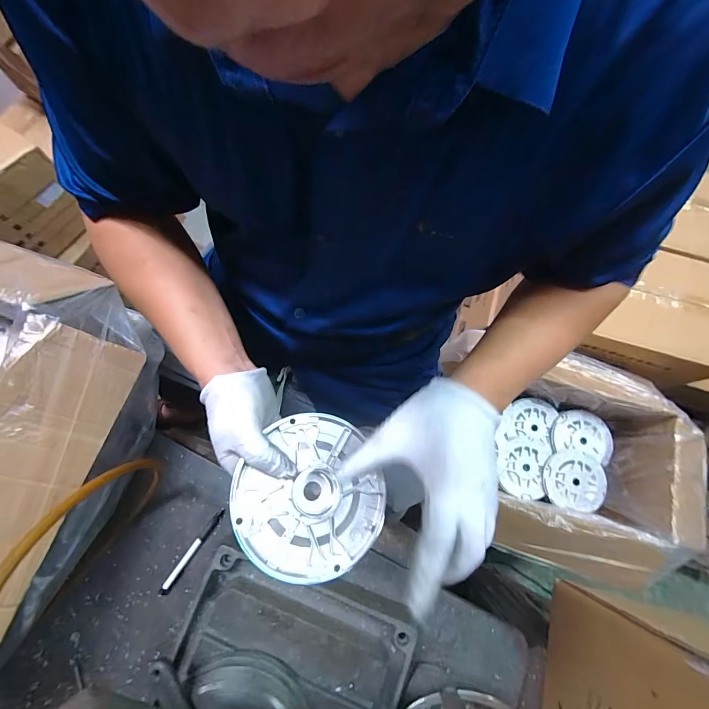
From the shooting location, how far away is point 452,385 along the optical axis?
0.283 m

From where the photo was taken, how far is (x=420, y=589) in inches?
8.75

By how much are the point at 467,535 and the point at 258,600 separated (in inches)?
13.97

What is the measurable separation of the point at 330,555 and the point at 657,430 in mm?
768

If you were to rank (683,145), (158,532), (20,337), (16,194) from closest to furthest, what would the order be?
1. (683,145)
2. (20,337)
3. (158,532)
4. (16,194)

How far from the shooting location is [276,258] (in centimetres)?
31.2

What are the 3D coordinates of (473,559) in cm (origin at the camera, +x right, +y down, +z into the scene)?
(8.3, 14.3, 23.9)

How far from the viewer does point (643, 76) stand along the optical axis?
0.541 ft

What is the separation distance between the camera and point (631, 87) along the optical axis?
0.553 ft

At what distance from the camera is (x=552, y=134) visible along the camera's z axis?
0.606ft

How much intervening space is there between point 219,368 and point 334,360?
0.182 metres

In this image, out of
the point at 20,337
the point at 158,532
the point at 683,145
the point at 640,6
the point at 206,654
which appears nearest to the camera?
the point at 640,6

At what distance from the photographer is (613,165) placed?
0.195 metres

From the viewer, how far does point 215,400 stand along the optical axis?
30.1cm

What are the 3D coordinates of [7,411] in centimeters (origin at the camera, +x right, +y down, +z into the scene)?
(-38.6, 6.3, 38.1)

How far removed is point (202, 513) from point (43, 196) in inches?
30.79

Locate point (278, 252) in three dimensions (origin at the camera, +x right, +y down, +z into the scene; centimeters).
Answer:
(-6.7, -9.0, 30.5)

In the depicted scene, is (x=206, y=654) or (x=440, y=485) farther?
(x=206, y=654)

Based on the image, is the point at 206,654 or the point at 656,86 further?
the point at 206,654

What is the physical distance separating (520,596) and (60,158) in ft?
3.421

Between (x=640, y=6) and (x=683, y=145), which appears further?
(x=683, y=145)

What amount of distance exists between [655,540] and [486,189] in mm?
757

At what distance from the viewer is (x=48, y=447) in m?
0.403
